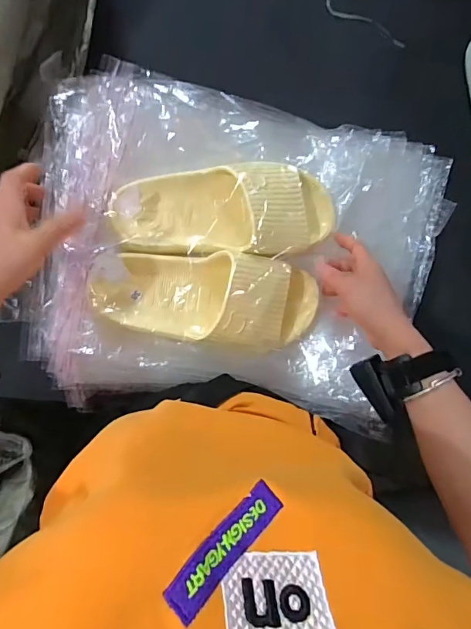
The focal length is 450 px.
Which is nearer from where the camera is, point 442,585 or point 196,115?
point 442,585

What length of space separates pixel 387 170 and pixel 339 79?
0.150 metres

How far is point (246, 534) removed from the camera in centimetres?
19.1

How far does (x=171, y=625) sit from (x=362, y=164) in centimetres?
48.3

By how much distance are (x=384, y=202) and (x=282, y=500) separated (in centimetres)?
41.0

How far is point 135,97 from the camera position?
0.474 metres

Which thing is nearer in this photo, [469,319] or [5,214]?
[5,214]

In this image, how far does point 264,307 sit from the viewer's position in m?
0.475

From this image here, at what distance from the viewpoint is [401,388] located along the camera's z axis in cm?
41.4

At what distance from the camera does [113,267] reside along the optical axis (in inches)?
18.36

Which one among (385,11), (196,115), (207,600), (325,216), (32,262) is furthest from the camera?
(385,11)

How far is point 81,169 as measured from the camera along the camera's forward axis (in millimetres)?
487

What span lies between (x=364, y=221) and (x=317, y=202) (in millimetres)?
63

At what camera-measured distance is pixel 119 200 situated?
47.4 cm

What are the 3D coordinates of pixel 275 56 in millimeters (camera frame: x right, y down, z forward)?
(49, -319, 554)

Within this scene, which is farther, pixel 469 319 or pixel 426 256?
pixel 469 319

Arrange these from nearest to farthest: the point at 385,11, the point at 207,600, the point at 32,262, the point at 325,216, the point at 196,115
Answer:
the point at 207,600 < the point at 32,262 < the point at 196,115 < the point at 325,216 < the point at 385,11

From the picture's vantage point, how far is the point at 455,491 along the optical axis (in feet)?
1.169

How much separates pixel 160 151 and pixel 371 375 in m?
0.323

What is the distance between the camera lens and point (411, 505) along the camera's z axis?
0.484 metres

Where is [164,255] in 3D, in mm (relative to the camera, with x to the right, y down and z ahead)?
(-77, -64, 485)

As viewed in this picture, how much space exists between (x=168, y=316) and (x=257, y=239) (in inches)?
4.92

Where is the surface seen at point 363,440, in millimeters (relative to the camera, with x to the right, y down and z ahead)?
(137, 135, 482)
